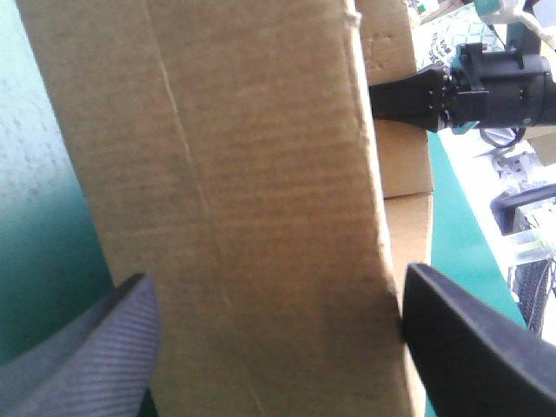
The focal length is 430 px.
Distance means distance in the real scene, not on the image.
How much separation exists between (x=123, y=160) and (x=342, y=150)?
0.066 meters

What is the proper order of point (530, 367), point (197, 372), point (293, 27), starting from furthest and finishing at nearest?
point (197, 372) → point (293, 27) → point (530, 367)

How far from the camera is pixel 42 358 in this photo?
0.077m

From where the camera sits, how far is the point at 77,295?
283 millimetres

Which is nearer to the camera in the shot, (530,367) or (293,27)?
(530,367)

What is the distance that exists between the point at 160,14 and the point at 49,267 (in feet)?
0.721

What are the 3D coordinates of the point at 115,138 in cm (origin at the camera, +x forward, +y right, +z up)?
(12.9, -4.7, 1.4)

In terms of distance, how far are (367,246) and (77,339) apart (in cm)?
7.2

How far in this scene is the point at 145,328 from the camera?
0.109 metres

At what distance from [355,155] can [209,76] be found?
0.044 metres

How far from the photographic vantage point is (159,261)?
13.7 cm

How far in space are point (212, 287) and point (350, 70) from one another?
0.077 meters

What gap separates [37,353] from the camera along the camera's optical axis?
0.261 feet

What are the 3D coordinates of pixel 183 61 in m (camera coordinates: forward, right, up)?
(0.117, -0.025, 0.034)

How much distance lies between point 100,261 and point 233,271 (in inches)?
8.03

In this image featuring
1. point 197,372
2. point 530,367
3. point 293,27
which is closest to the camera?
point 530,367

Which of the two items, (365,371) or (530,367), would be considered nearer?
(530,367)

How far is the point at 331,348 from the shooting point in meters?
0.127

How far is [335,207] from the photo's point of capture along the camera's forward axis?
0.115 meters

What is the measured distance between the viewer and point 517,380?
6.8 centimetres

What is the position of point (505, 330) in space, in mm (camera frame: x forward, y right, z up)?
(82, 44, -27)

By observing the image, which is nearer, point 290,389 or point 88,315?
point 88,315

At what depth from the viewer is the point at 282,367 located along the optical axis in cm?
13.6
